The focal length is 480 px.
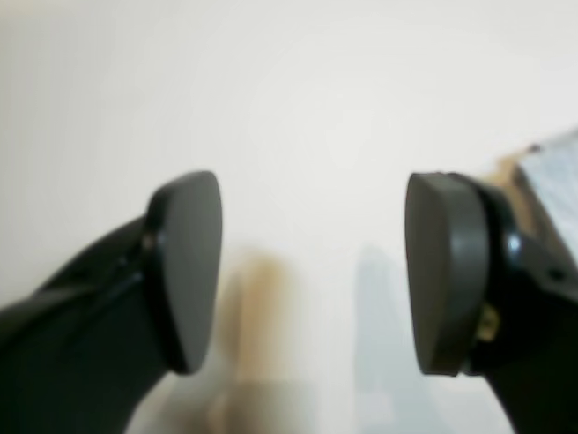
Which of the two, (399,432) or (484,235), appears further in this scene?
(399,432)

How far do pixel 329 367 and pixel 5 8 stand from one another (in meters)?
0.248

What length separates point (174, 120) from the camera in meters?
0.230

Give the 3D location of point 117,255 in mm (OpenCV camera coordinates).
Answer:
(-30, 7, 87)

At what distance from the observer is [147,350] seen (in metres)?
0.090

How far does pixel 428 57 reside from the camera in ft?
0.612

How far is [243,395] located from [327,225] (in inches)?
3.45

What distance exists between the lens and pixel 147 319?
8.9 centimetres

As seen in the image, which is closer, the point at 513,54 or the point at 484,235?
the point at 484,235

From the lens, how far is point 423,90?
0.187 metres

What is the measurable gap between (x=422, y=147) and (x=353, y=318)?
2.93 inches

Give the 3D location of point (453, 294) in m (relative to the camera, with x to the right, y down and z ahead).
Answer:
(0.029, 0.014, 0.082)

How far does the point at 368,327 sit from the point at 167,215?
0.415 feet

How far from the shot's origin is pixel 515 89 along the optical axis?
0.568 ft

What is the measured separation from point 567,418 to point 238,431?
17.6 cm

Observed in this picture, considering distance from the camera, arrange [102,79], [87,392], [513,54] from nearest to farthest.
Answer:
1. [87,392]
2. [513,54]
3. [102,79]

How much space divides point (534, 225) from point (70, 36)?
0.768ft

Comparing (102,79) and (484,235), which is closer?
(484,235)

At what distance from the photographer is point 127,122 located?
0.785 feet

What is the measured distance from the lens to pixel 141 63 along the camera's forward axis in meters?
0.236

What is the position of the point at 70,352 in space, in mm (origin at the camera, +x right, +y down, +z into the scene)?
(-31, 19, 71)

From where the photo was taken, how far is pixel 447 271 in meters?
0.083

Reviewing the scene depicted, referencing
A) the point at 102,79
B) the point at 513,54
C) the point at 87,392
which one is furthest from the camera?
the point at 102,79
